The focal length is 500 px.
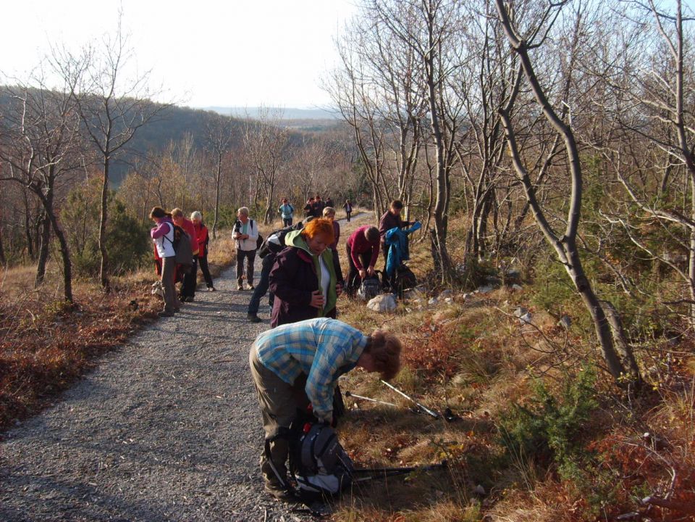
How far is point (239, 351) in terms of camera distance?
719 centimetres

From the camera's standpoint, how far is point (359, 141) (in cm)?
1630

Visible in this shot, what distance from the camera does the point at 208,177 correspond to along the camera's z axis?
55312 millimetres

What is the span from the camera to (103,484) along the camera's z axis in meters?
3.80

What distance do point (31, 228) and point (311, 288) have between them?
110 ft

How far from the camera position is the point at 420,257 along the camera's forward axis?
11711mm

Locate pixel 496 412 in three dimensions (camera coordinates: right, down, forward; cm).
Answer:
(131, 133, 435)

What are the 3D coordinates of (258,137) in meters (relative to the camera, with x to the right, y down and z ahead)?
(-5.75, -8.00, 32.22)

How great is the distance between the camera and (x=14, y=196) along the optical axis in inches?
1268

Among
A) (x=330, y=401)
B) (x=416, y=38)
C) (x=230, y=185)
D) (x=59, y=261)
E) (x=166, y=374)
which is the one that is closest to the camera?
(x=330, y=401)

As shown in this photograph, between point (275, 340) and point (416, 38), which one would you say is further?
point (416, 38)

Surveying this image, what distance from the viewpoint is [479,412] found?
459 centimetres

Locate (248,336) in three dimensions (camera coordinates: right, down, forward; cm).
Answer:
(-156, 120, 786)

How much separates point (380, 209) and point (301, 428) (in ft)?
44.4

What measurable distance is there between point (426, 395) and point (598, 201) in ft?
12.2

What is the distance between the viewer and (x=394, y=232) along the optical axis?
8883 mm

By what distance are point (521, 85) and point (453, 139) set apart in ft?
5.22

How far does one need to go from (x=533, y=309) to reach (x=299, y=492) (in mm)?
4332

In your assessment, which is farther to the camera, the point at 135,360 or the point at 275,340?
the point at 135,360

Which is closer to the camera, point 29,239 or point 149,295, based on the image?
point 149,295

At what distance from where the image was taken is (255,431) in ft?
15.9

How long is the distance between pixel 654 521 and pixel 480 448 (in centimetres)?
150

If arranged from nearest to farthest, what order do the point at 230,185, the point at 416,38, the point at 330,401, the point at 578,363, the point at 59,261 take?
the point at 330,401 < the point at 578,363 < the point at 416,38 < the point at 59,261 < the point at 230,185
